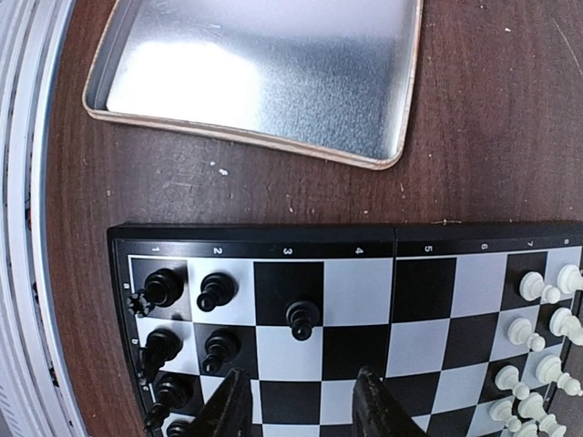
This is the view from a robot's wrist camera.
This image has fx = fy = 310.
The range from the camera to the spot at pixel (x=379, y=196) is 15 cm.
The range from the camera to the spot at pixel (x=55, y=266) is 16 cm.
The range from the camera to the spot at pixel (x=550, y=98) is 14 cm.
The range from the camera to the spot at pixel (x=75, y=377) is 17 cm.
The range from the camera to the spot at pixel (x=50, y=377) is 17 cm.
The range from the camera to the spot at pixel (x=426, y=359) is 14 cm.
